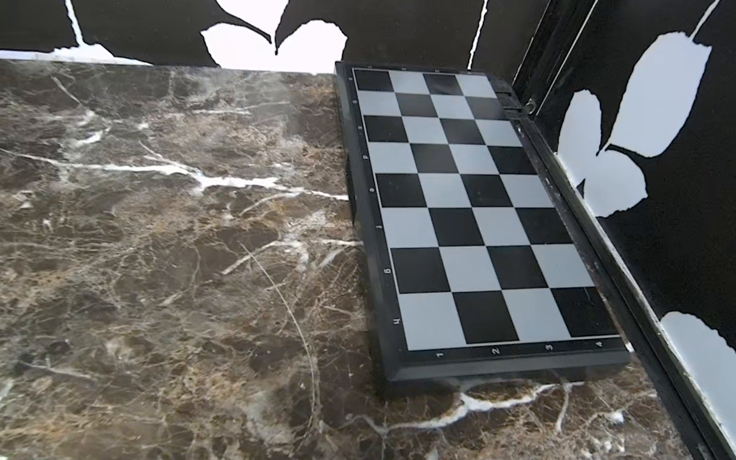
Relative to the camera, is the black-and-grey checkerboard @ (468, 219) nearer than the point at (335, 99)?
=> yes
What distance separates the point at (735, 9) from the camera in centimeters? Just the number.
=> 32.1
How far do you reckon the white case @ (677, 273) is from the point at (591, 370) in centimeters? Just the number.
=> not visible
